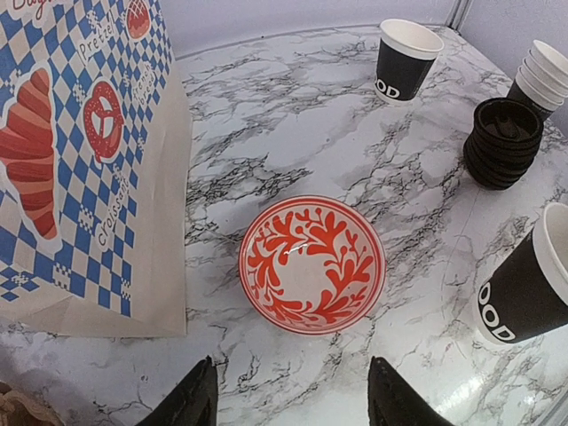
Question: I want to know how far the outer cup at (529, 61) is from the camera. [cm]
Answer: 29.1 centimetres.

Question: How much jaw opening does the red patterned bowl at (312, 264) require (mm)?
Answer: 114 millimetres.

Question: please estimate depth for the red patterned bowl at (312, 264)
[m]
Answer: 0.272 metres.

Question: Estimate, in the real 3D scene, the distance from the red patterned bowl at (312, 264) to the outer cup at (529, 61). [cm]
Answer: 41.6 centimetres.

